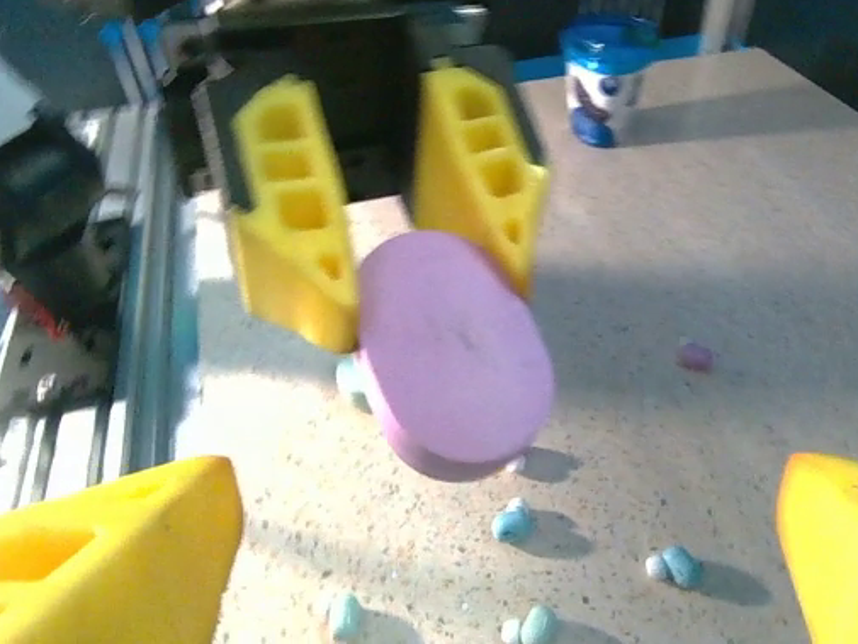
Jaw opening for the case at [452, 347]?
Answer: About 4.1 centimeters, judging by the image.
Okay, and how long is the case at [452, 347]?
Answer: 5.9 centimeters.
